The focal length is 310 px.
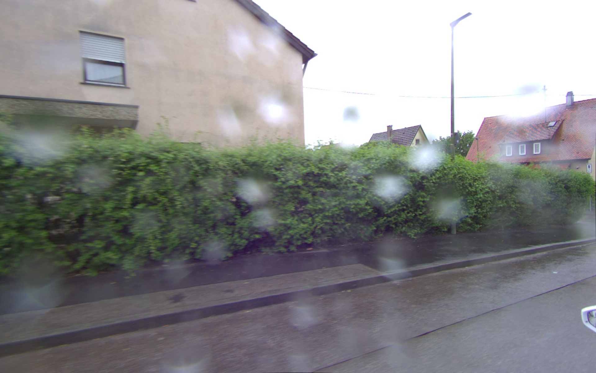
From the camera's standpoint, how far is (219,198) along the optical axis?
17.9ft

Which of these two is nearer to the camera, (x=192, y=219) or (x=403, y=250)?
(x=192, y=219)

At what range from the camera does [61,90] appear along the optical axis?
25.2 ft

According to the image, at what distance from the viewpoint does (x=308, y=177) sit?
6.43 metres

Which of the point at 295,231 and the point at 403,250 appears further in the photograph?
the point at 403,250

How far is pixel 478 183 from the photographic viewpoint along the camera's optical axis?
9168 millimetres

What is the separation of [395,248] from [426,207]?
1602 mm

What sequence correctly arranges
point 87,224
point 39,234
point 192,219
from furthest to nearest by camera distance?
1. point 192,219
2. point 87,224
3. point 39,234

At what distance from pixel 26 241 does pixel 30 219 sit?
0.95ft

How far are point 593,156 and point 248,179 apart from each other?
33.2 meters

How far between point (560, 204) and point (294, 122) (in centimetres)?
1140

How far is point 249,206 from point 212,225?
2.75 feet

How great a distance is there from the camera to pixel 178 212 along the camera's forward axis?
16.7ft

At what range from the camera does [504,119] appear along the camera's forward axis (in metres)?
33.1

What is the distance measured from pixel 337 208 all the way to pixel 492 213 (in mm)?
6784

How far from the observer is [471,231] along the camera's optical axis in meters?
9.46

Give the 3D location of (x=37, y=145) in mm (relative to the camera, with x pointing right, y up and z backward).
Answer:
(-3629, 577, -4211)

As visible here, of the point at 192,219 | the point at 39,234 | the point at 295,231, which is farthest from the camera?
the point at 295,231

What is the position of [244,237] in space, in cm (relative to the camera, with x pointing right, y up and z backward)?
(-111, -93, -605)

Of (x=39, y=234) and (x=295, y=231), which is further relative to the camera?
(x=295, y=231)

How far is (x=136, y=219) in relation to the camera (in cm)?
477

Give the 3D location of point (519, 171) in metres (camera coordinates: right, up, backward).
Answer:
(7.55, 0.57, -10.54)

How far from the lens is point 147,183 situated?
15.8 feet
